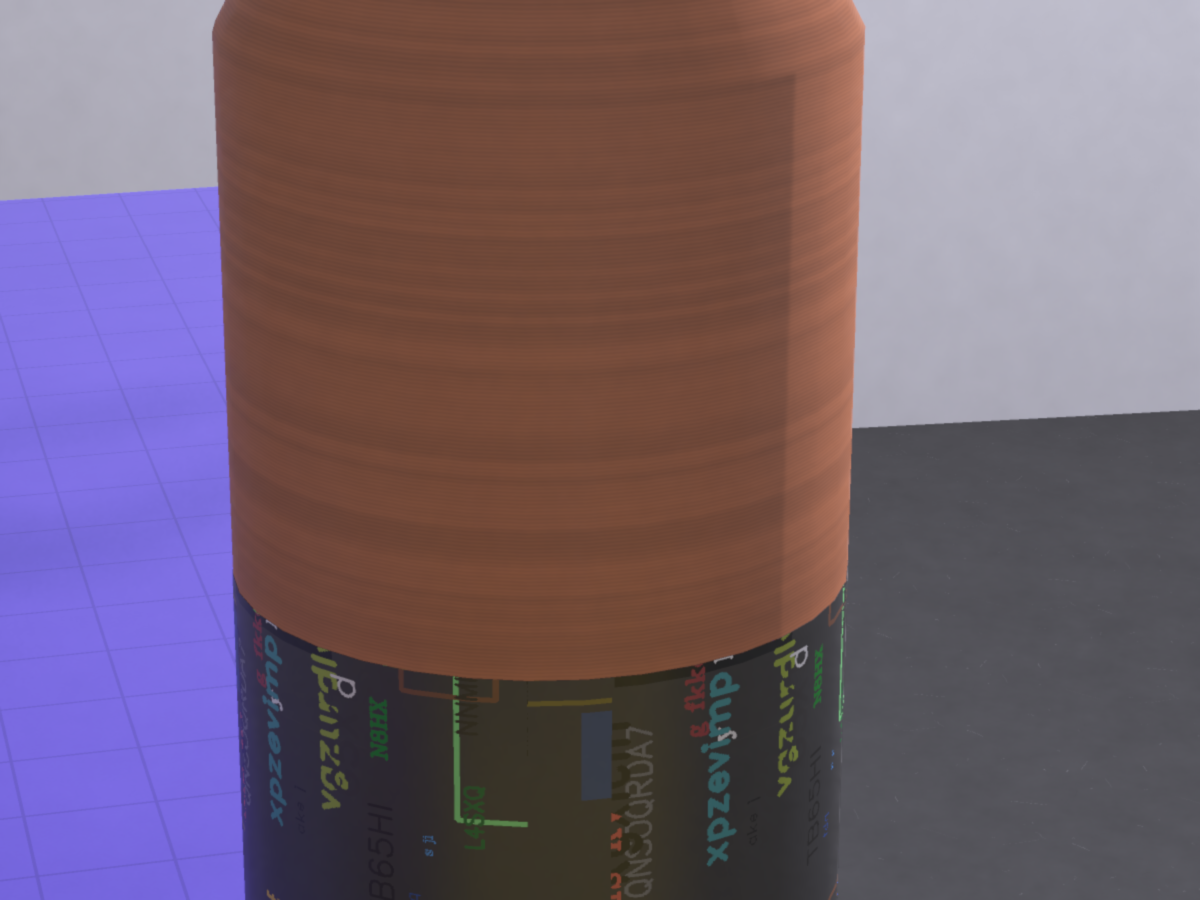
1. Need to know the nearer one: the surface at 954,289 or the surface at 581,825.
The surface at 581,825
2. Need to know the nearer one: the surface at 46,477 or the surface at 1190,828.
The surface at 46,477
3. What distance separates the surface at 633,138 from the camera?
~378 millimeters
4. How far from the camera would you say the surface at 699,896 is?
~418 millimeters
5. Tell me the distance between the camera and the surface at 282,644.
~417 millimeters
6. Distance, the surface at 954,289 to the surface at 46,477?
~2519 millimeters
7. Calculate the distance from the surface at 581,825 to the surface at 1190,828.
~2144 millimeters
